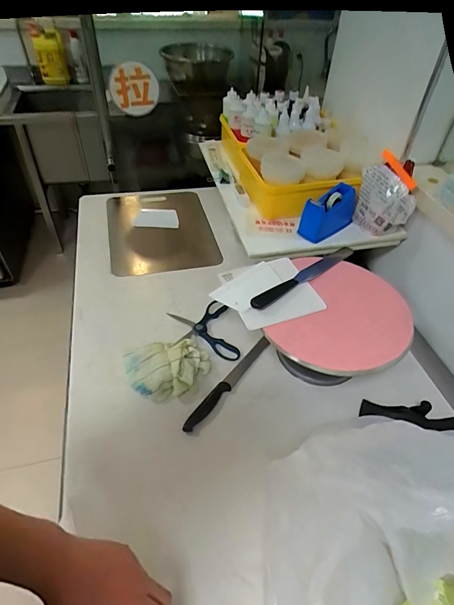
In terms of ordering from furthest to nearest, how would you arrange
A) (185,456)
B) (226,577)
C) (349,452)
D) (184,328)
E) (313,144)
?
(313,144) > (184,328) > (185,456) > (226,577) > (349,452)

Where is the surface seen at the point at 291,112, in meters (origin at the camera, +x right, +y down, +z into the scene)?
(0.175, -0.517, 1.020)

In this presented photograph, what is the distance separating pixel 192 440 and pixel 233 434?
0.073 meters

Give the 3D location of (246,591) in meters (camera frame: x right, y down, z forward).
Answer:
(0.027, 0.388, 0.503)

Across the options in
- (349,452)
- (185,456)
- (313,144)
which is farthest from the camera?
(313,144)

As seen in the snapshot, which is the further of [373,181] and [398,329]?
[373,181]

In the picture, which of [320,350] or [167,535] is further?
[320,350]

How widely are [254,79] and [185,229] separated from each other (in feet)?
3.771

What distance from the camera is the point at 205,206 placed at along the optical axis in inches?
48.93

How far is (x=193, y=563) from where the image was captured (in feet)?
1.763

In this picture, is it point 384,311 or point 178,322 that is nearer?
point 384,311

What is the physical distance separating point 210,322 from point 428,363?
47.9cm

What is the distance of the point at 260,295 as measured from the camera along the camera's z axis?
690 millimetres

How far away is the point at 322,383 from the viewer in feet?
2.481

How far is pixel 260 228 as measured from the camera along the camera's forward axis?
2.871ft

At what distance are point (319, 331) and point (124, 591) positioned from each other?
0.462 m

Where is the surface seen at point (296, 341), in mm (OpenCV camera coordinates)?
(122, 69, 660)

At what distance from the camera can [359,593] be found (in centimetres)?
44.6

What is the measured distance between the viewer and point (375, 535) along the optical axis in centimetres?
46.0

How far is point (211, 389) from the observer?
72.2cm

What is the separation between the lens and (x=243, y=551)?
1.792ft

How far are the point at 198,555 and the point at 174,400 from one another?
0.246 metres

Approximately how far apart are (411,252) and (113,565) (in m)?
0.843
